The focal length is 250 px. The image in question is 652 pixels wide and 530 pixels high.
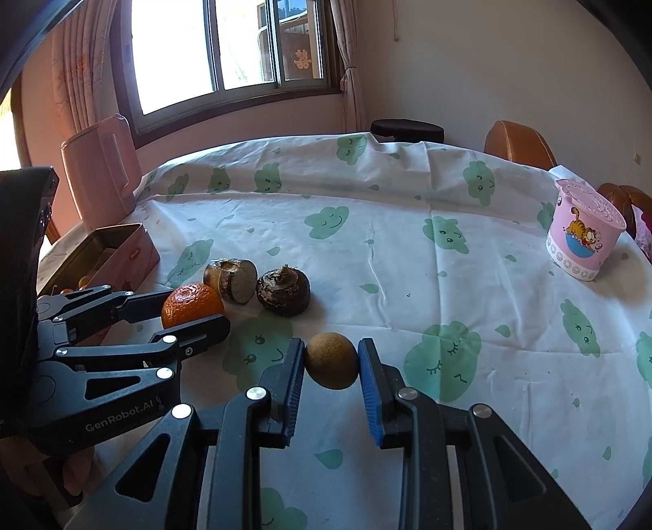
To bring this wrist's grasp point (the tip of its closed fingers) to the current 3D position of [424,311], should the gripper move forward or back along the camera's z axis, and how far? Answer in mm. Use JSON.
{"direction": "forward", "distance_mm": 33}

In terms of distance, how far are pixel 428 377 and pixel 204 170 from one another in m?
0.42

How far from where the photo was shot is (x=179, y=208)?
32.5 centimetres

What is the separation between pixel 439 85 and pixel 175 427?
2.49 meters

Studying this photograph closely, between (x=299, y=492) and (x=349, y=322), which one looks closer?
(x=299, y=492)

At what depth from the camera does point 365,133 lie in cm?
32.4

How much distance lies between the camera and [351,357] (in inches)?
4.34

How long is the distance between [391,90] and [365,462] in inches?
100.13

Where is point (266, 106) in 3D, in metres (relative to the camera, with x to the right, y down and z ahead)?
(-0.399, -1.121, 1.291)

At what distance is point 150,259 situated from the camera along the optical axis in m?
0.23

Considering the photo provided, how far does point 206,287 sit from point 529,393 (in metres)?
0.23

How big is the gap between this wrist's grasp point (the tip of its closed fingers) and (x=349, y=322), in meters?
0.04

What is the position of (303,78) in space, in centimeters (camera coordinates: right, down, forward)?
(-19.7, -159.3, 149.2)

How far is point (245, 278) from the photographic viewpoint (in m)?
0.18

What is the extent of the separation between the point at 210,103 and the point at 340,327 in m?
1.50

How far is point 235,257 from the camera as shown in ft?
0.74

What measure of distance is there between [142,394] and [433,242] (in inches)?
9.46

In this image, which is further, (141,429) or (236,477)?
(141,429)

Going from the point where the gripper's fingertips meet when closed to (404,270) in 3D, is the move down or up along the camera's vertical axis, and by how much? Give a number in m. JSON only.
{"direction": "up", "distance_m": 0.044}

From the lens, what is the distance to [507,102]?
1281 millimetres

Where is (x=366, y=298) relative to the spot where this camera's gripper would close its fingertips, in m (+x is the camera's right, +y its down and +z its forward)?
(0.026, -0.024, 0.046)

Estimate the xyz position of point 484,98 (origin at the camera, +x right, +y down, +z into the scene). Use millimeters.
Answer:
(1324, -1544, 1382)

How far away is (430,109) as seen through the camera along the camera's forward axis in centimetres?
171.9

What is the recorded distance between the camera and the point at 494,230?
0.23 meters

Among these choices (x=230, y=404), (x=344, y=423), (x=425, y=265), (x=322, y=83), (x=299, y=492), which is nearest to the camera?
(x=230, y=404)

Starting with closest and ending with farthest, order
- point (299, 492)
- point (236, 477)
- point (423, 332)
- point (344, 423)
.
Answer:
point (236, 477) < point (299, 492) < point (344, 423) < point (423, 332)

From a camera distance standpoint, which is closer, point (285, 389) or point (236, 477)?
point (236, 477)
